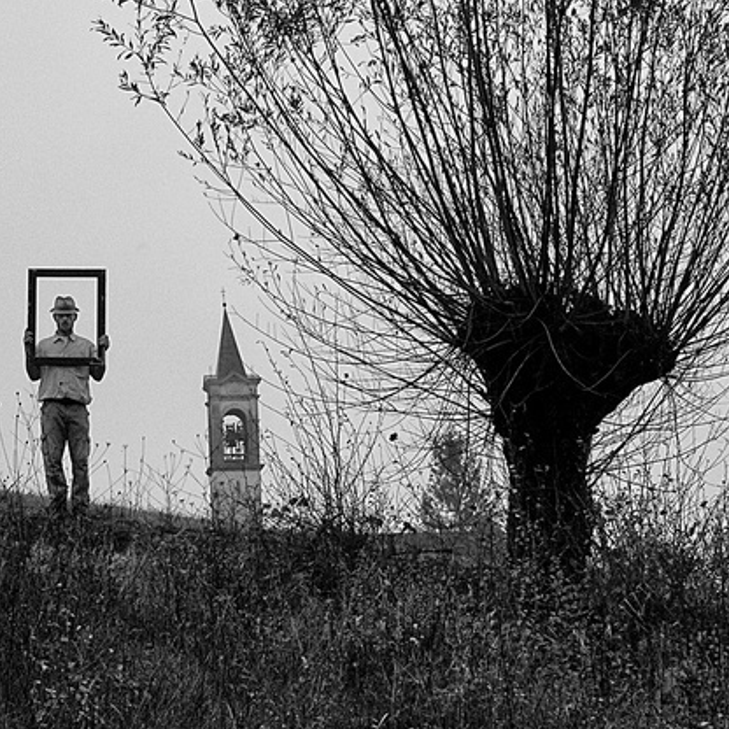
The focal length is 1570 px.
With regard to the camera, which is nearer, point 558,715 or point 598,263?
point 558,715

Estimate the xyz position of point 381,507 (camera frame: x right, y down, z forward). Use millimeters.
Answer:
(117, 1061, 11979)

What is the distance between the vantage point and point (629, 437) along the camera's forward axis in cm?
1233

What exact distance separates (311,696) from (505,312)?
4.42 metres

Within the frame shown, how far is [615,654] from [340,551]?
2510 millimetres

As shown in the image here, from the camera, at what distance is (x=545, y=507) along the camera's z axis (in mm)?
12349

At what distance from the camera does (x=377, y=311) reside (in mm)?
12123

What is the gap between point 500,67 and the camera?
1150 cm

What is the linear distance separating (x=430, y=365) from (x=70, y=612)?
4.32 meters

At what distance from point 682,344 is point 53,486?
6150mm

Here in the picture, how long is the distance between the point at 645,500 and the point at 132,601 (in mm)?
4408

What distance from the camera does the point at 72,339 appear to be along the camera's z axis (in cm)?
1522

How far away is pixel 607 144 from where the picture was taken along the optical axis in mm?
11494

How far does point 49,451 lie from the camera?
1514 cm

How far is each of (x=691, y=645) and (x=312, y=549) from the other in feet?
9.24

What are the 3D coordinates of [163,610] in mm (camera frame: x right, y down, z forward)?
(-1205, 1460, 9484)

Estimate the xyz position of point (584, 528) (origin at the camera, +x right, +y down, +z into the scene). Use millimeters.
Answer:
(1650, 1217, 12119)

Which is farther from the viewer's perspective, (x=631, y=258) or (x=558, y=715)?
(x=631, y=258)

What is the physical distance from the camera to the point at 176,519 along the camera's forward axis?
44.0 ft

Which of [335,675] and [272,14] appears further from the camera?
[272,14]

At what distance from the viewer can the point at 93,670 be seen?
7.76 m
